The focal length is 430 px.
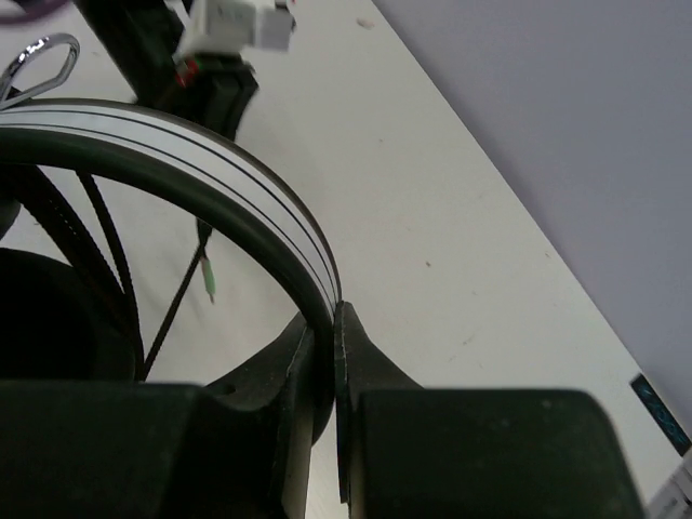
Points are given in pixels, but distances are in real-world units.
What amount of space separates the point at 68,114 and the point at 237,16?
18.1 cm

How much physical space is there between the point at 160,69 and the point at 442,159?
47.0 centimetres

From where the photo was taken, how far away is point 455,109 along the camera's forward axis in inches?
28.74

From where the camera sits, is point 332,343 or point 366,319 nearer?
point 332,343

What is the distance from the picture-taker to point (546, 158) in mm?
620

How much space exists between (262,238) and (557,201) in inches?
24.70

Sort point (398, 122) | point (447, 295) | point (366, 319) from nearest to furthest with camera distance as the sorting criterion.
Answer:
point (366, 319) < point (447, 295) < point (398, 122)

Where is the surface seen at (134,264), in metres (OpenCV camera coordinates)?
(-0.233, -0.002, 0.463)

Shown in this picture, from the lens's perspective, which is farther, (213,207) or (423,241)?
(423,241)

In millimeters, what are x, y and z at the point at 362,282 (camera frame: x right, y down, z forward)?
(21, 21, 534)

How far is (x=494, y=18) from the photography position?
0.610m

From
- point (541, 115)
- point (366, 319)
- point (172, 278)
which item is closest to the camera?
point (172, 278)

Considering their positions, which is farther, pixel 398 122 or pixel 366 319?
pixel 398 122

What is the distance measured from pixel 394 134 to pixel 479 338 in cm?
33.5

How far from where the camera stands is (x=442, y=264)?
22.88 inches

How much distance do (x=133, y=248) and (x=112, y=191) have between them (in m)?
0.078

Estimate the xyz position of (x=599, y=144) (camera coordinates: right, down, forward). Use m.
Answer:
(0.332, -0.160, 0.550)

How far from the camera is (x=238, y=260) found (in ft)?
1.640

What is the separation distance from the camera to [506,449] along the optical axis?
32 millimetres

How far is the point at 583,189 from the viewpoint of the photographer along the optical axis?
589mm

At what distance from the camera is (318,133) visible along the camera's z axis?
2.026 feet

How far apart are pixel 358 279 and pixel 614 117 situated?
1.243 ft

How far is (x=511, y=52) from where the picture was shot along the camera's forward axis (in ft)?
1.991
